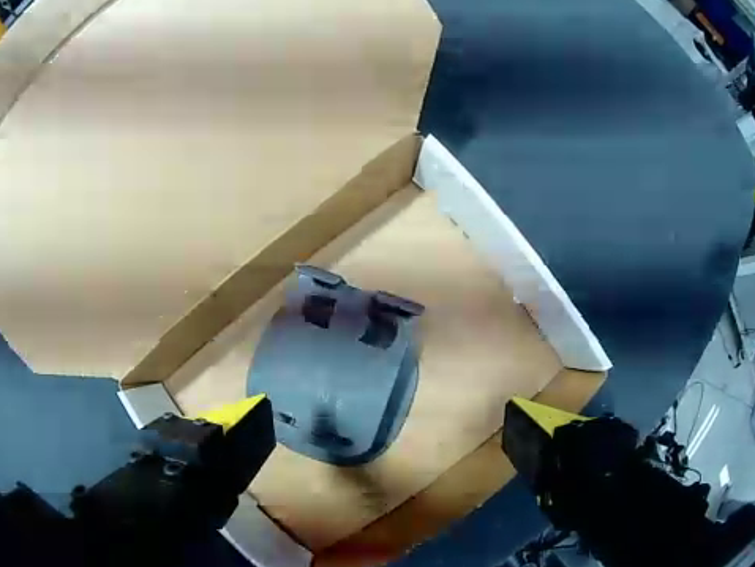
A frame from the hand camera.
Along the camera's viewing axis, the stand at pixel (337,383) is 137 millimetres out.
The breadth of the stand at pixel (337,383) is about 78 millimetres.
